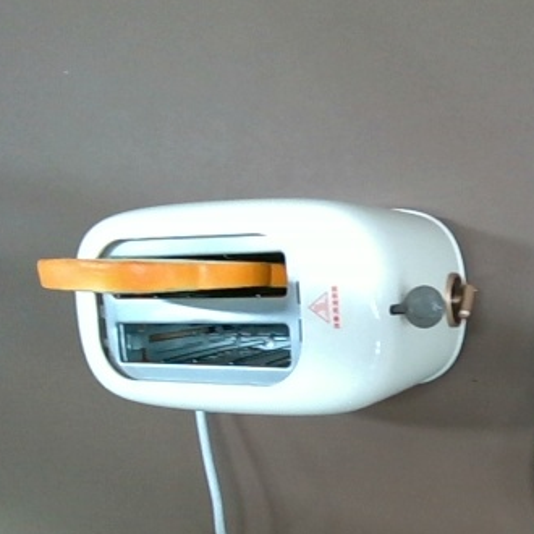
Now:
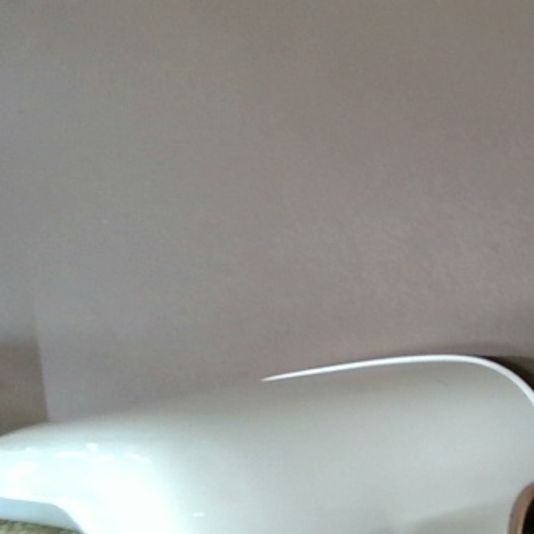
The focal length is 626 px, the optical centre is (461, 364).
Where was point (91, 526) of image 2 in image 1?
[285, 246]
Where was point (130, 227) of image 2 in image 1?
[100, 81]
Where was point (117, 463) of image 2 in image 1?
[305, 213]
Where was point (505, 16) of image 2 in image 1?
[458, 28]
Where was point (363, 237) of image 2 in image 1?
[341, 132]
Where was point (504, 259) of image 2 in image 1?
[437, 162]
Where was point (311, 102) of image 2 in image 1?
[311, 35]
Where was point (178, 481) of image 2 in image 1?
[343, 222]
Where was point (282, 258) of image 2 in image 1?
[268, 134]
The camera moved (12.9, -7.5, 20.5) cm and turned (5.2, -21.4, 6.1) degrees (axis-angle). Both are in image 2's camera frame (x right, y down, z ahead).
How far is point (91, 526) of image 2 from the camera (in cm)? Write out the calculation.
Match in image 1: (285, 246)
Lens distortion: small
With the camera's turn undone = (285, 246) rotated by (-5.2, 21.4, -6.1) degrees = (516, 314)
Shift in x = 516 - 91 = 425 px
Pixels from centre = 516 - 461 = 55 px
Depth = (focal length * move right - pixels from centre * move ahead) / shift = (626 * 12.9 - 55 * 20.5) / 425 = (8075.4 - 1127.5) / 425 = 6947.9 / 425 = 16.3 cm
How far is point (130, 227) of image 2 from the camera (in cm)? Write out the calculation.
Match in image 1: (100, 81)
Lens distortion: too large to triangulate
Depth ≈ 46.7 cm
